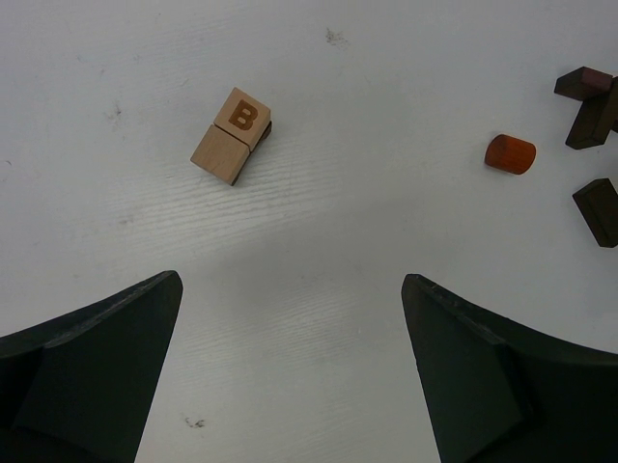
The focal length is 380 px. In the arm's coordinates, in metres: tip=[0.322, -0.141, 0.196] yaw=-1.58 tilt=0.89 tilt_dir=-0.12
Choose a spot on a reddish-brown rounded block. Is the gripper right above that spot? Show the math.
Reddish-brown rounded block: pixel (512, 154)
Spot straight below the gripper: (271, 256)
Error right in the image ~ 0.200 m
Error up in the image ~ 0.088 m
Image right, in the arm's axes = (cos(yaw), sin(yaw)) = (cos(-1.58), sin(-1.58)) = (-0.009, -1.000)
Image up, in the arm's axes = (-sin(yaw), cos(yaw)) = (1.000, -0.009)
Move = error right * image right + error up * image up = 0.200 * (-0.009, -1.000) + 0.088 * (1.000, -0.009) = (0.086, -0.201) m
Goal = tip + move = (0.322, -0.141) + (0.086, -0.201) = (0.408, -0.342) m
Distance to move = sqrt(0.086**2 + (-0.201)**2) = 0.219 m
Lined up (within 0.02 m)? 0.219 >= 0.02, so no
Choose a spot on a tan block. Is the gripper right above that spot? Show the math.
Tan block: pixel (243, 116)
Spot straight below the gripper: (271, 256)
Error right in the image ~ -0.023 m
Error up in the image ~ 0.101 m
Image right, in the arm's axes = (cos(yaw), sin(yaw)) = (cos(-1.58), sin(-1.58)) = (-0.009, -1.000)
Image up, in the arm's axes = (-sin(yaw), cos(yaw)) = (1.000, -0.009)
Move = error right * image right + error up * image up = -0.023 * (-0.009, -1.000) + 0.101 * (1.000, -0.009) = (0.101, 0.022) m
Goal = tip + move = (0.322, -0.141) + (0.101, 0.022) = (0.423, -0.119) m
Distance to move = sqrt(0.101**2 + 0.022**2) = 0.103 m
Lined up (within 0.02 m)? 0.103 >= 0.02, so no
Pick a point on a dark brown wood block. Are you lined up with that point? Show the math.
Dark brown wood block: pixel (582, 84)
Spot straight below the gripper: (271, 256)
Error right in the image ~ 0.263 m
Error up in the image ~ 0.149 m
Image right, in the arm's axes = (cos(yaw), sin(yaw)) = (cos(-1.58), sin(-1.58)) = (-0.009, -1.000)
Image up, in the arm's axes = (-sin(yaw), cos(yaw)) = (1.000, -0.009)
Move = error right * image right + error up * image up = 0.263 * (-0.009, -1.000) + 0.149 * (1.000, -0.009) = (0.147, -0.264) m
Goal = tip + move = (0.322, -0.141) + (0.147, -0.264) = (0.469, -0.405) m
Distance to move = sqrt(0.147**2 + (-0.264)**2) = 0.302 m
Lined up (within 0.02 m)? 0.302 >= 0.02, so no
